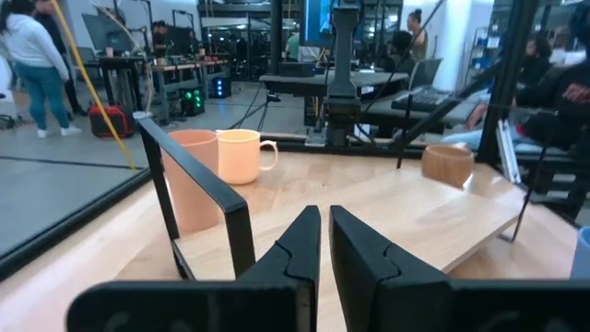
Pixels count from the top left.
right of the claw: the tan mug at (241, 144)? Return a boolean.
False
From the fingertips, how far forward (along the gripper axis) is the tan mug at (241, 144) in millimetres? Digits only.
421
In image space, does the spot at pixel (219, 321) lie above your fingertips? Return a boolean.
False
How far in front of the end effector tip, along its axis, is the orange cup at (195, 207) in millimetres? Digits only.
271
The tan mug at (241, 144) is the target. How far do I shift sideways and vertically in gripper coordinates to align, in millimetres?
left: 113; down: 86
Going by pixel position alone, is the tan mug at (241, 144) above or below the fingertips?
Above
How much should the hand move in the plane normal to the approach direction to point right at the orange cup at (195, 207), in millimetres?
left: 151; down: 134
